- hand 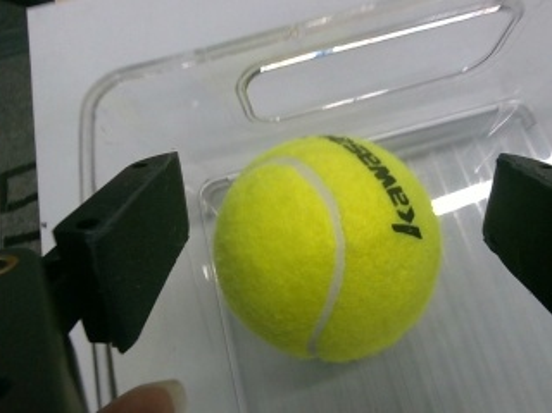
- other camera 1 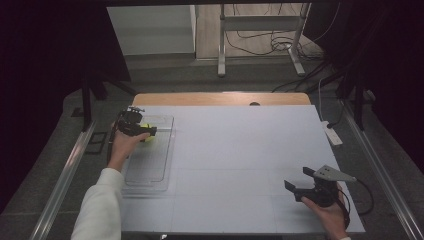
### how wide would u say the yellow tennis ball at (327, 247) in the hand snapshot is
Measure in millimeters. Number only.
58

